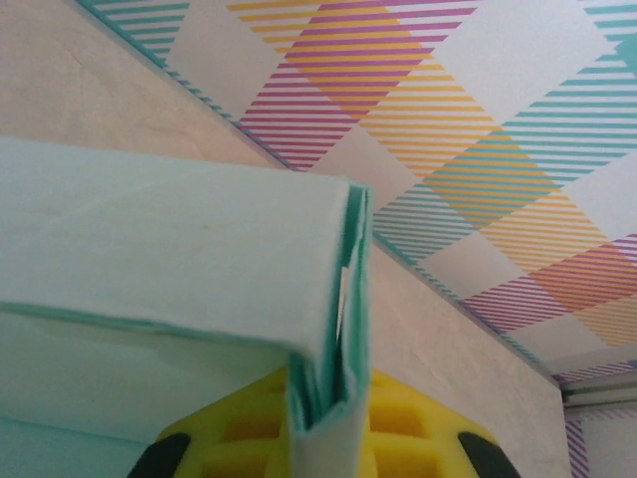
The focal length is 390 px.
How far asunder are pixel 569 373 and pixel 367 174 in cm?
43.4

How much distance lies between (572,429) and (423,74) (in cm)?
54.1

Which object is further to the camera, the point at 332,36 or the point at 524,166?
the point at 524,166

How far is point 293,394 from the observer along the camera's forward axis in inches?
2.95

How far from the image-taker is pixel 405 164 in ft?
1.258

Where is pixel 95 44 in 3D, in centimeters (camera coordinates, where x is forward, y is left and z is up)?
(32.6, 18.4, 16.5)

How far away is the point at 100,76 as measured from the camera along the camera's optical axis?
12.42 inches

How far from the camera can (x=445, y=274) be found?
478 millimetres

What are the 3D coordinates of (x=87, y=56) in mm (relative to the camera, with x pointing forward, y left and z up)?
(316, 185, 150)

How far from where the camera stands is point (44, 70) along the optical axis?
0.290 meters

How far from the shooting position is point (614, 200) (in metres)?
0.350

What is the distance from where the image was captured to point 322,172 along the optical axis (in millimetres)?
418

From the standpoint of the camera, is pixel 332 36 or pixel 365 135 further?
pixel 365 135

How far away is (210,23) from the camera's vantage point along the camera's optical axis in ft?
1.099

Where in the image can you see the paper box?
(179, 249)

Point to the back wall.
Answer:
(448, 149)

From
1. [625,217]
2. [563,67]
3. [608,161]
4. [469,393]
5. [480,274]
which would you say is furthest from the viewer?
[480,274]

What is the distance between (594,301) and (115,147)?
0.514 m

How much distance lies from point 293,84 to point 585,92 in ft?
0.771
